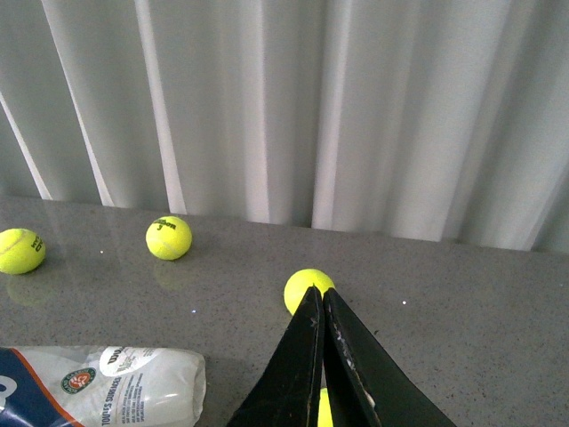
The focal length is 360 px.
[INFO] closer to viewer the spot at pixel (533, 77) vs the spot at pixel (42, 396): the spot at pixel (42, 396)
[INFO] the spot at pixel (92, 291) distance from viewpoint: 505 mm
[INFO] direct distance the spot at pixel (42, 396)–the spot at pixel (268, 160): 422 mm
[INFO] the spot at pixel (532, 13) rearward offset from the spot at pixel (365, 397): 399 mm
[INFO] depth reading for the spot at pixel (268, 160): 590 mm
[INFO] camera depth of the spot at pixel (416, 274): 559 mm
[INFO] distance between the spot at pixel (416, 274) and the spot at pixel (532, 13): 389 mm
